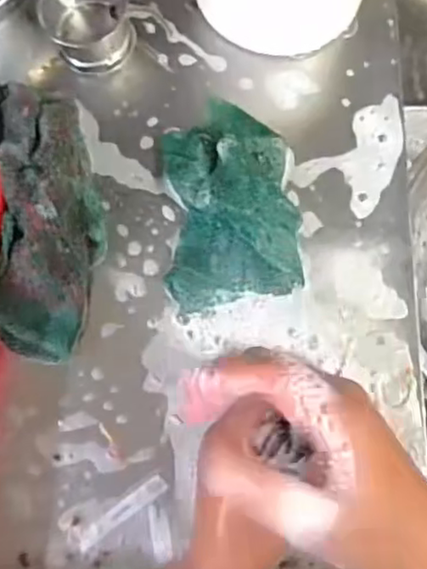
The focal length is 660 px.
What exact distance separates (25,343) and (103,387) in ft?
0.238

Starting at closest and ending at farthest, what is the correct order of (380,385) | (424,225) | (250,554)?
(250,554), (380,385), (424,225)

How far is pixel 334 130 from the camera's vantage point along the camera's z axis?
0.586 meters

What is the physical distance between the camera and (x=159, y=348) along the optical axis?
0.552m

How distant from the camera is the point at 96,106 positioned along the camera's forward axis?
0.597 m

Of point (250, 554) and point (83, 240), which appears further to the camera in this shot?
point (83, 240)

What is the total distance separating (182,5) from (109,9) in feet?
0.223

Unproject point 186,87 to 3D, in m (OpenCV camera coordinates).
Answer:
(-0.025, -0.181, 0.598)

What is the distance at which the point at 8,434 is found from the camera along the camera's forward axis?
1.791ft

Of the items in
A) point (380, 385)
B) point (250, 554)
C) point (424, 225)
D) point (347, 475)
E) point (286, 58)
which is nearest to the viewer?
point (347, 475)

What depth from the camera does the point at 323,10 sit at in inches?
22.11

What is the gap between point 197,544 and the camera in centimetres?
41.4

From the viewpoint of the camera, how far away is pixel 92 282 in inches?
22.21

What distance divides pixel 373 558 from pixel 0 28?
53.9cm

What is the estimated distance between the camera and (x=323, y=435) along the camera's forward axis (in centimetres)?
30.1

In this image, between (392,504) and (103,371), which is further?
(103,371)

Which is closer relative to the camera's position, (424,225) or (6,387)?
(6,387)

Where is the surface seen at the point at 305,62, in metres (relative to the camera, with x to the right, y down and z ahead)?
(0.085, -0.206, 0.598)

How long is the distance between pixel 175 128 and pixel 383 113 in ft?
0.617

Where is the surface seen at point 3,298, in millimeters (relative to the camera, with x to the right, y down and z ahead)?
(-169, 11, 539)

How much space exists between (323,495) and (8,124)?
0.409 meters

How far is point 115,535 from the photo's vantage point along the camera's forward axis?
0.524m

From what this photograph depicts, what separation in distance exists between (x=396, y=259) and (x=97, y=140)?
0.283 metres
